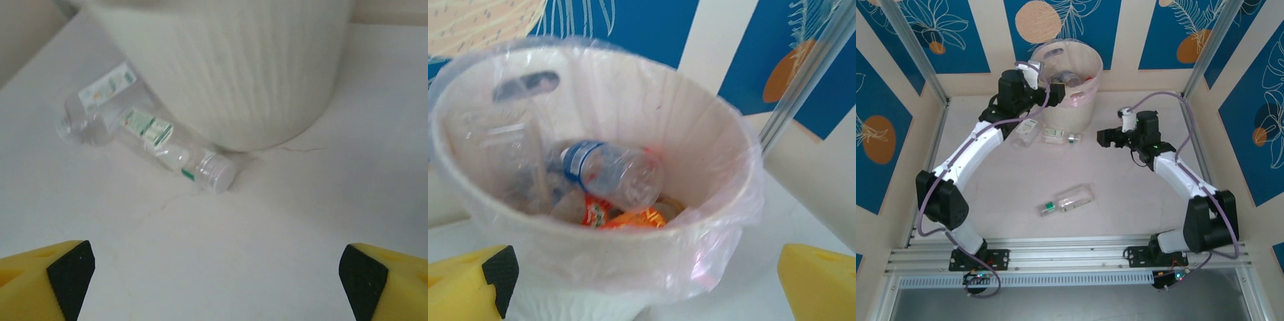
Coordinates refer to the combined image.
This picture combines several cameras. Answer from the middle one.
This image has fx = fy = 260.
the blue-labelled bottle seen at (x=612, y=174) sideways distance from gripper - left: 36 mm
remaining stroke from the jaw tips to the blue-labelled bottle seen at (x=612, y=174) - 182 mm
